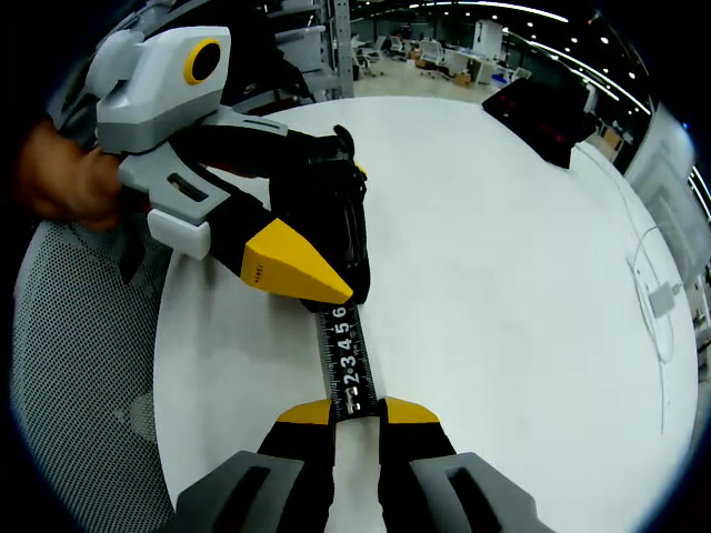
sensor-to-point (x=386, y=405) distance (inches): 3.8
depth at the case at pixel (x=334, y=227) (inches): 4.5
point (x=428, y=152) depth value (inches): 9.5
